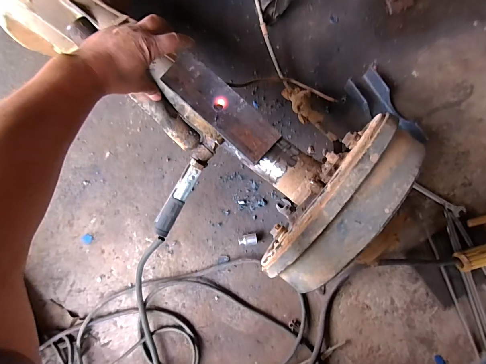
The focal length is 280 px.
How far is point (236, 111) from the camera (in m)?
0.429
